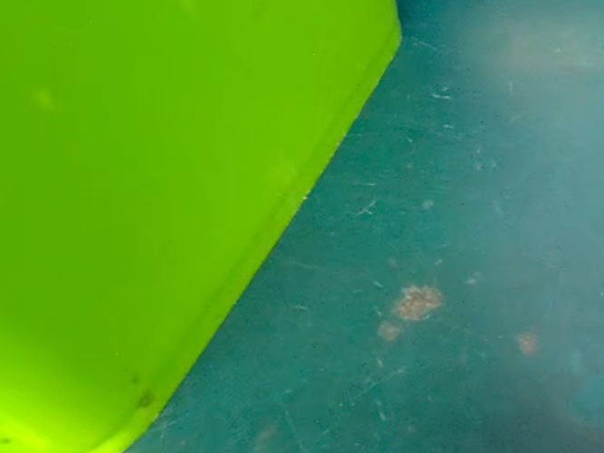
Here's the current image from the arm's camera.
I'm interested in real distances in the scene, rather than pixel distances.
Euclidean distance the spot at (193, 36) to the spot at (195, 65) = 7 millimetres.
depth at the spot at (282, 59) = 220 millimetres.
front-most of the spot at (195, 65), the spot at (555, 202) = The spot at (195, 65).
